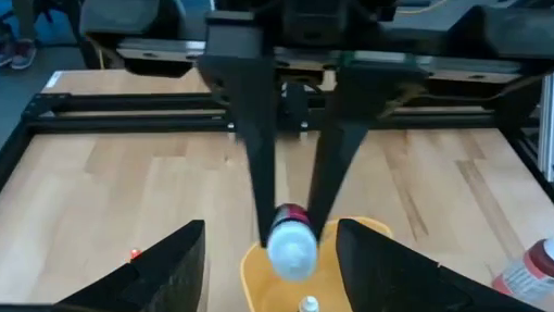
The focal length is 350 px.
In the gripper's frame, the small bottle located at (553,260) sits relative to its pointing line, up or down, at 11.7 centimetres down.
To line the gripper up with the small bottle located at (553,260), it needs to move 25.5 centimetres to the right.
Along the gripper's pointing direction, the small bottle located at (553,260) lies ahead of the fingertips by 15.8 centimetres.
